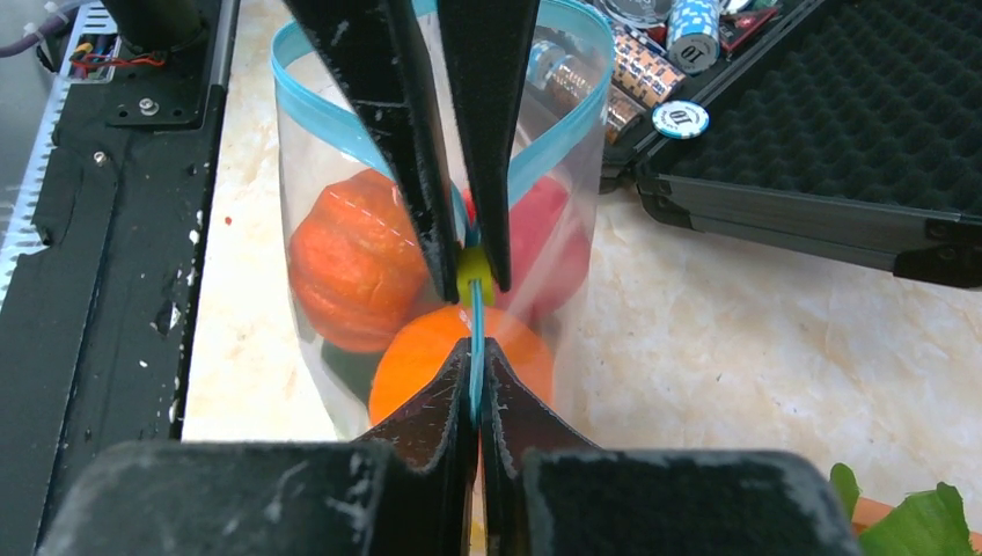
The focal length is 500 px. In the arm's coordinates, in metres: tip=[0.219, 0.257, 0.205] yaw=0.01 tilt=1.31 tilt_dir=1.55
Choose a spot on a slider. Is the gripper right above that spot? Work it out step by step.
Slider: pixel (473, 276)
Where the gripper would land: (450, 439)
Error right in the picture ≈ -0.004 m
Error up in the picture ≈ 0.005 m
Picture right, in the arm's axes = (cos(yaw), sin(yaw)) = (cos(0.01), sin(0.01)) = (1.000, 0.010)
Picture up, in the arm's axes = (-sin(yaw), cos(yaw)) = (-0.010, 1.000)
Move = error right * picture right + error up * picture up = -0.004 * (1.000, 0.010) + 0.005 * (-0.010, 1.000) = (-0.004, 0.005) m
Target = tip + move = (0.219, 0.257) + (-0.004, 0.005) = (0.215, 0.262) m
Length of the move = sqrt((-0.004)^2 + 0.005^2) = 0.006 m
Lined up (within 0.02 m)? 0.006 < 0.02, so yes
